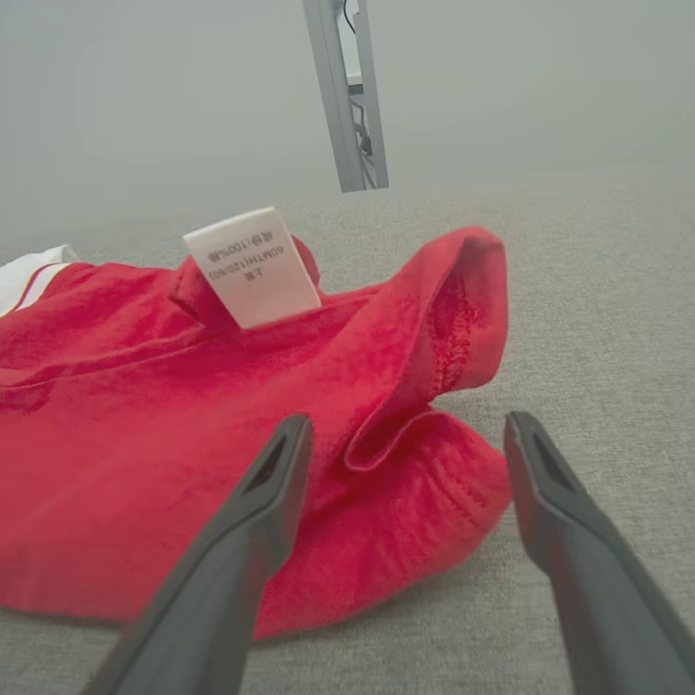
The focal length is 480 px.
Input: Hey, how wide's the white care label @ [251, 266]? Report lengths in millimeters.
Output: It's about 24 millimeters across.
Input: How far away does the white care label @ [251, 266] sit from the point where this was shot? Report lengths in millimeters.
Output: Looks like 123 millimeters.
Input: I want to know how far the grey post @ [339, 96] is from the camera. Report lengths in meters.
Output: That's 0.617 meters.
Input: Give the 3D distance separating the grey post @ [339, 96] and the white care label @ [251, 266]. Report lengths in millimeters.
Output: My estimate is 607 millimeters.
